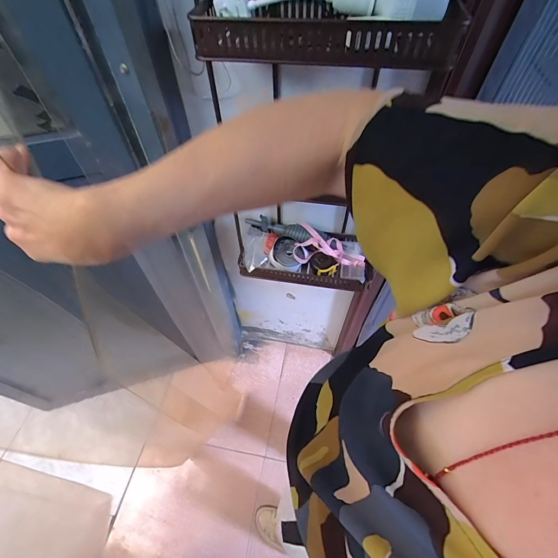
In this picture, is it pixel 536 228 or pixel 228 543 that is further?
pixel 228 543

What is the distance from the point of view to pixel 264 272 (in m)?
0.790

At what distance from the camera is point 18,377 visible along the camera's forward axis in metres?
1.114

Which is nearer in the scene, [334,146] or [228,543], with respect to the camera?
[334,146]

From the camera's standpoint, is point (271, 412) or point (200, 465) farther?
point (271, 412)

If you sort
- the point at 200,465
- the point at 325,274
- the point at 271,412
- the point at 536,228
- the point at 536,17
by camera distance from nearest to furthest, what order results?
the point at 536,228, the point at 536,17, the point at 325,274, the point at 200,465, the point at 271,412

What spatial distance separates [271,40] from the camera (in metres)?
0.393

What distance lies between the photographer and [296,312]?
127.4cm

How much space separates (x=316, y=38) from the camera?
1.292 feet

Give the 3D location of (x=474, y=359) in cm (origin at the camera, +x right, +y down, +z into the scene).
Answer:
(12.1, 5.0, 18.8)

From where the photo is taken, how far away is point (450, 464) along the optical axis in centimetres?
17.1

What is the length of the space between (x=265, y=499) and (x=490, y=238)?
130.2cm

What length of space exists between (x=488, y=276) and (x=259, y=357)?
1.346m

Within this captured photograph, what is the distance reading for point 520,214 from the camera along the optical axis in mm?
174

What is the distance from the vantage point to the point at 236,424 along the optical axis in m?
1.311

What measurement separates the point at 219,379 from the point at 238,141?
50.74 inches

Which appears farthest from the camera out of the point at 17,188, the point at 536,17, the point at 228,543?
the point at 228,543

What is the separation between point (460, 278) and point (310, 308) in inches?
39.92

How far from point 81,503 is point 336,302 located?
124.7 cm

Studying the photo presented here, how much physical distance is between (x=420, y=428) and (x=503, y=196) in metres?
0.155

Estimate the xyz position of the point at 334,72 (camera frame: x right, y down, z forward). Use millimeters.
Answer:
(75, -279, 411)

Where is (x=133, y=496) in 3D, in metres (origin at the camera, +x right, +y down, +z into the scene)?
(-0.535, 0.800, 1.118)

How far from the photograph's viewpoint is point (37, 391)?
46.99 inches
